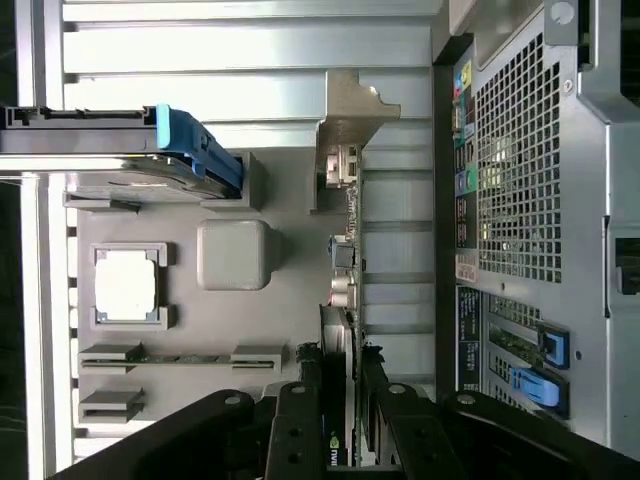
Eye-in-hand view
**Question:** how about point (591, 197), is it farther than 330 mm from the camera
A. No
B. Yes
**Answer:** A.

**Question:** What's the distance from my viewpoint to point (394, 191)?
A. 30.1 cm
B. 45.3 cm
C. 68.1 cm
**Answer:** A.

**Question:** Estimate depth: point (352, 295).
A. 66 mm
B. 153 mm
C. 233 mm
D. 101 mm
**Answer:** B.

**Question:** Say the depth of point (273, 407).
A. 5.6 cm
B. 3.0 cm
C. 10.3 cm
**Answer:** C.

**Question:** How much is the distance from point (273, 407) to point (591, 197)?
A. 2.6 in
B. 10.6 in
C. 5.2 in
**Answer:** C.

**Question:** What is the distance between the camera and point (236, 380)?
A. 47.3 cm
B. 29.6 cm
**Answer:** B.

